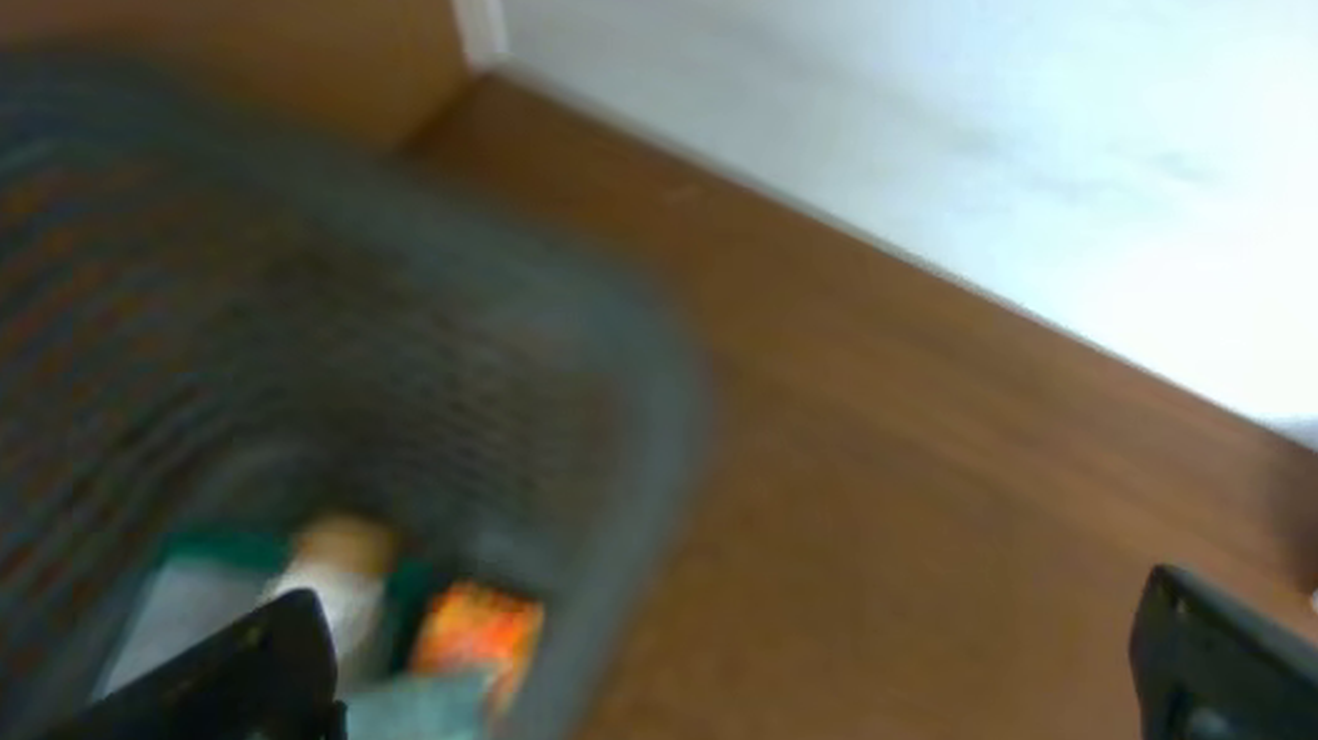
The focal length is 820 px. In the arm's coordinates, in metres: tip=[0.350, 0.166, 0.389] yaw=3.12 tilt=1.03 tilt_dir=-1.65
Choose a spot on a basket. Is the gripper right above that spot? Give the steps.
Basket: pixel (248, 338)
Spot straight below the gripper: below the picture
Gap right in the picture ≈ -0.200 m
Gap up in the picture ≈ 0.189 m
Picture right, in the arm's axes = (cos(yaw), sin(yaw)) = (cos(3.12), sin(3.12)) = (-1.000, 0.022)
Picture up, in the arm's axes = (-sin(yaw), cos(yaw)) = (-0.022, -1.000)
Move = gap right · picture right + gap up · picture up = -0.200 · (-1.000, 0.022) + 0.189 · (-0.022, -1.000) = (0.196, -0.193) m
New position = tip + move = (0.350, 0.166) + (0.196, -0.193) = (0.546, -0.027) m
Length of the move = √(0.196² + (-0.193)²) = 0.275 m
Lined up (within 0.02 m)? 0.275 ≥ 0.02, so no
